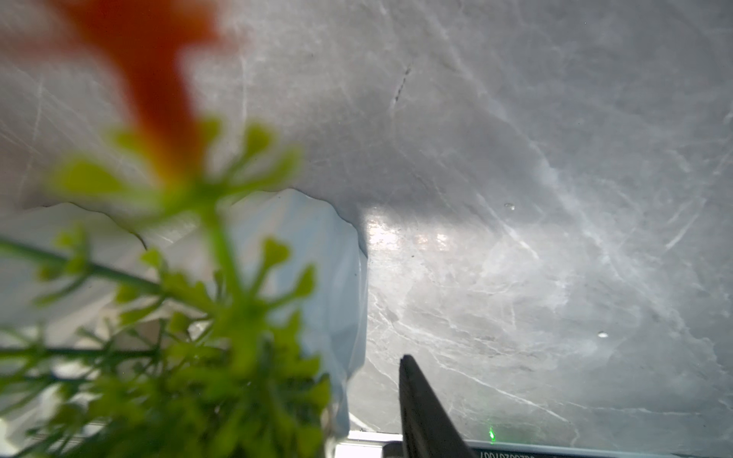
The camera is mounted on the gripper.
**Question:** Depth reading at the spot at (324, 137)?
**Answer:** From the viewpoint of this photo, the spot at (324, 137) is 12.6 cm away.

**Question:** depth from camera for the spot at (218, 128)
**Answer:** Along the camera's viewing axis, the spot at (218, 128) is 12.7 cm out.

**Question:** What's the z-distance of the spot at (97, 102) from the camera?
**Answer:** By my estimate, the spot at (97, 102) is 12.6 cm from the camera.

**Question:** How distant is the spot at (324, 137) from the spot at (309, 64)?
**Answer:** The distance of the spot at (309, 64) from the spot at (324, 137) is about 3.0 cm.

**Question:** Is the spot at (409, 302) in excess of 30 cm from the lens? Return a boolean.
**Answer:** False

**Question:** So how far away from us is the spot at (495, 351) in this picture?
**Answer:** In camera coordinates, the spot at (495, 351) has a depth of 17.2 cm.

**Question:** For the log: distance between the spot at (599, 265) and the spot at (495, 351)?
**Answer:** Straight-line distance, the spot at (599, 265) to the spot at (495, 351): 7.7 cm.

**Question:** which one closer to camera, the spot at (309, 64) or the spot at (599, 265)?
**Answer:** Between the spot at (309, 64) and the spot at (599, 265), the one closer to the camera is the spot at (309, 64).

